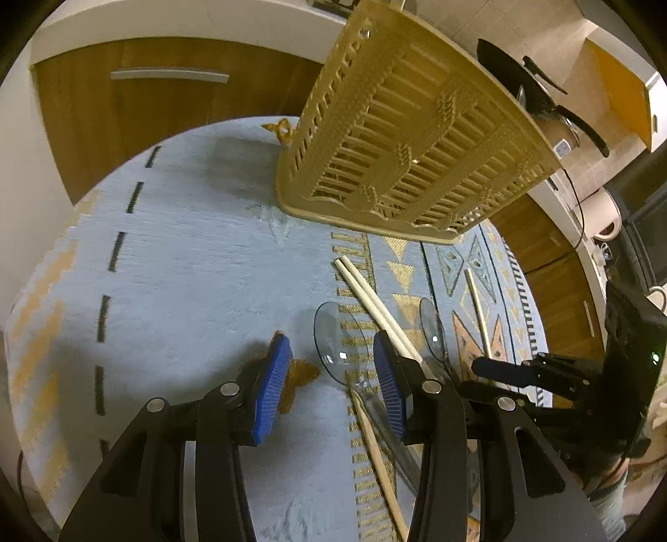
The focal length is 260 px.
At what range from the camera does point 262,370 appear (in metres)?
0.091

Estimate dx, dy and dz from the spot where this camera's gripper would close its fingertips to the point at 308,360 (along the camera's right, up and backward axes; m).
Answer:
(-0.014, -0.013, -0.011)

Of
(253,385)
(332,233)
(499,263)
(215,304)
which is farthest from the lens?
(499,263)

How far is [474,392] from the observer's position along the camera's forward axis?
154 mm

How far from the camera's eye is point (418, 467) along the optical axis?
138 millimetres

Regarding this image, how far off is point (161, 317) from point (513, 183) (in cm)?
25.3

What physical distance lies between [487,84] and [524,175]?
0.318ft

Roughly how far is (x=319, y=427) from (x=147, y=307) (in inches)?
4.58

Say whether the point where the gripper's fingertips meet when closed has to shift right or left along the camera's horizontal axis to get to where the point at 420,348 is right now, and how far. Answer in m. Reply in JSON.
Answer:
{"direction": "right", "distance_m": 0.065}

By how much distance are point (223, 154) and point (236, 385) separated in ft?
0.559

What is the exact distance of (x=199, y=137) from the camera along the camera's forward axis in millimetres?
167

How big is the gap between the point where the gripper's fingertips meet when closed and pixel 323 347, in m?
0.020

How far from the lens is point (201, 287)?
0.131 m

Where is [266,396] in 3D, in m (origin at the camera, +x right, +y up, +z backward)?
(-0.023, -0.041, -0.079)

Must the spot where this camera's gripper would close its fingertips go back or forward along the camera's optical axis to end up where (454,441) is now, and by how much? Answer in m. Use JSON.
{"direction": "back", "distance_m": 0.078}

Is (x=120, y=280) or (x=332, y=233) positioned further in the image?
(x=332, y=233)

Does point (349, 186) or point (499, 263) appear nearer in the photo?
point (349, 186)

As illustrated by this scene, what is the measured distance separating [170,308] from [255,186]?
0.337 ft

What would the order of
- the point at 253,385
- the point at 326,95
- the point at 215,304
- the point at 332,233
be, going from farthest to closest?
the point at 332,233 → the point at 215,304 → the point at 326,95 → the point at 253,385

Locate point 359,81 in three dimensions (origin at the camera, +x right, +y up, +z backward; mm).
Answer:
(12, 86, -88)

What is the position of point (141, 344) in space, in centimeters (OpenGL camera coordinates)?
(-10.1, -3.6, -10.4)

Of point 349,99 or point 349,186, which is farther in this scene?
point 349,186

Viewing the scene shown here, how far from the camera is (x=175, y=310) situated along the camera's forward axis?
11.9 centimetres

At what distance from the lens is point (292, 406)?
0.126 meters

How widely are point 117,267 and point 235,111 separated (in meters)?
0.215

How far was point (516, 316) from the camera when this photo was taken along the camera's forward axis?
264mm

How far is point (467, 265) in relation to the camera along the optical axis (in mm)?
247
